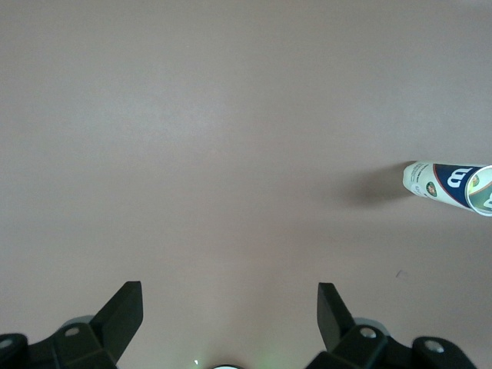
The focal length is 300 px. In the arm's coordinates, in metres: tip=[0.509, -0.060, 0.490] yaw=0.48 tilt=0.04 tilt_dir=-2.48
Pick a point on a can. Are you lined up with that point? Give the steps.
Can: at (462, 186)
Spot straight below the gripper: (252, 194)
Gap right in the picture ≈ 0.323 m
Gap up in the picture ≈ 0.029 m
Picture right, in the arm's axes = (cos(yaw), sin(yaw)) = (cos(0.48), sin(0.48)) = (0.887, 0.462)
Picture up, in the arm's axes = (-sin(yaw), cos(yaw)) = (-0.462, 0.887)
Move = gap right × picture right + gap up × picture up = 0.323 × (0.887, 0.462) + 0.029 × (-0.462, 0.887) = (0.273, 0.175) m
Target = tip + move = (0.509, -0.060) + (0.273, 0.175) = (0.782, 0.115) m
Distance to move = √(0.273² + 0.175²) = 0.324 m
Lined up (within 0.02 m)? 0.324 ≥ 0.02, so no
